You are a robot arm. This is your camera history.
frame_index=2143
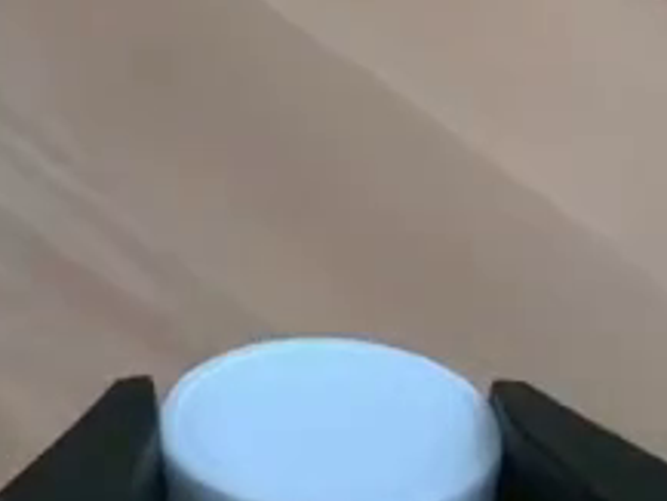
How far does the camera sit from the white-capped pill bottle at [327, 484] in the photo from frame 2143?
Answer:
90 millimeters
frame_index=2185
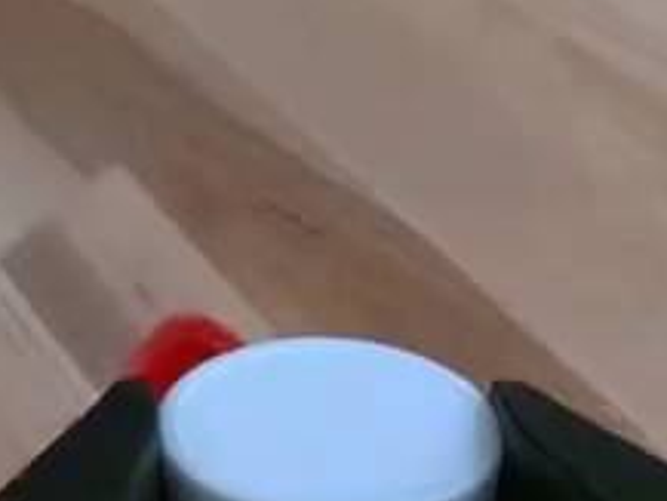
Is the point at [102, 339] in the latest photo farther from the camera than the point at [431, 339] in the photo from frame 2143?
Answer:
yes
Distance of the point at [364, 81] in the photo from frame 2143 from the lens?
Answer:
186 millimeters
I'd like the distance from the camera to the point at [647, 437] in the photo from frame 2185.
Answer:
224 millimeters
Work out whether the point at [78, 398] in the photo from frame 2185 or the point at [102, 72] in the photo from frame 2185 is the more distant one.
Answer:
the point at [102, 72] in the photo from frame 2185
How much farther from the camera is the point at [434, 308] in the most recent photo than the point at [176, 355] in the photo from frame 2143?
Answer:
70 millimeters
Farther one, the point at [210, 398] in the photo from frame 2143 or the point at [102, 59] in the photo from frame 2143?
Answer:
the point at [102, 59] in the photo from frame 2143
